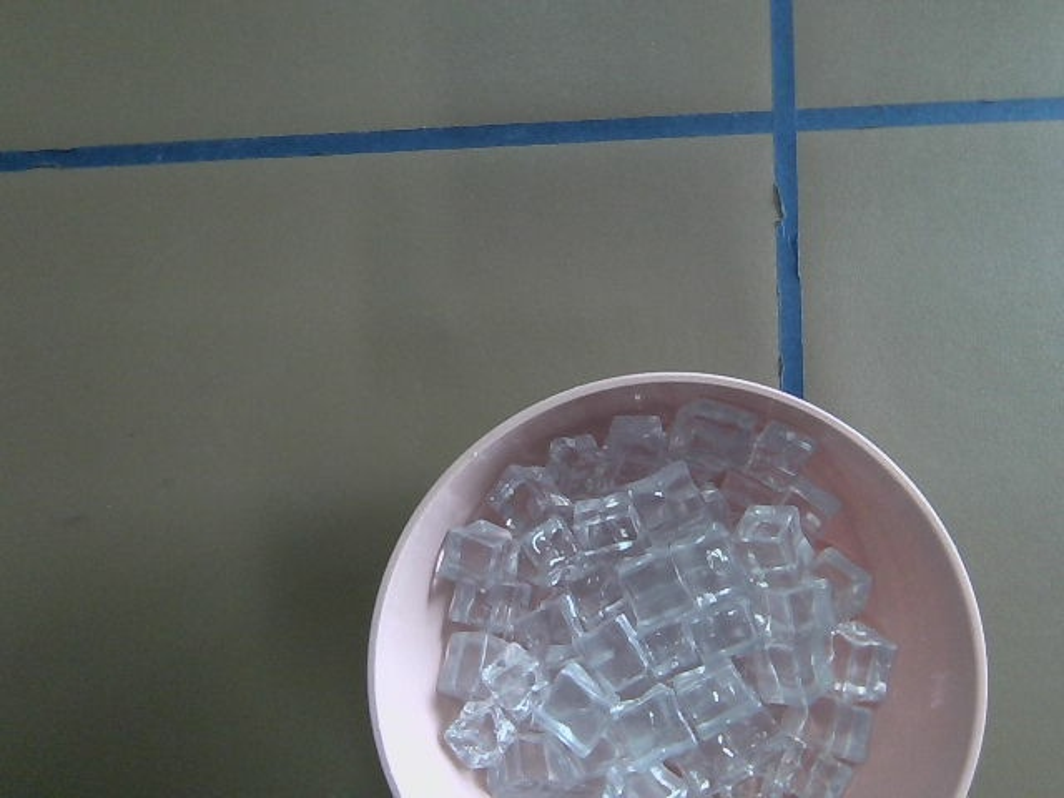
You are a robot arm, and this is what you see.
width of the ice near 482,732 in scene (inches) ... 0.9
